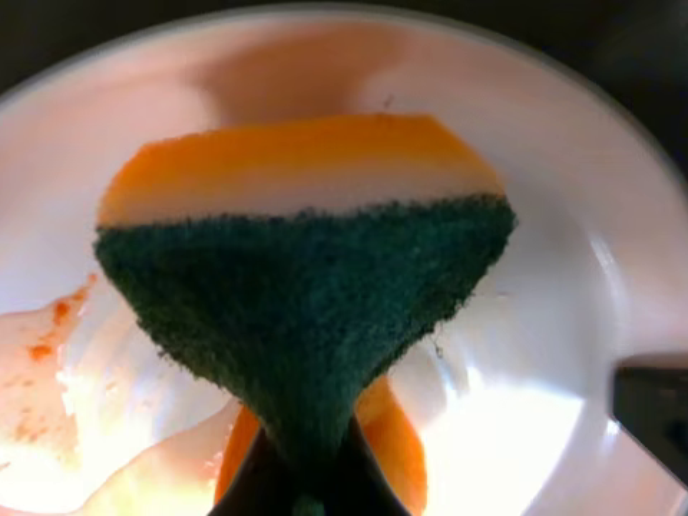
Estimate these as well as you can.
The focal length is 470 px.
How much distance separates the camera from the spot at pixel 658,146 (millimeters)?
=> 113
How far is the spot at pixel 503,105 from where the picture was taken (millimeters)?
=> 97
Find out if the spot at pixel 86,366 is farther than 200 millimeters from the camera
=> No
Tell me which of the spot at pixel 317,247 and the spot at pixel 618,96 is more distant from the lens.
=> spot at pixel 618,96
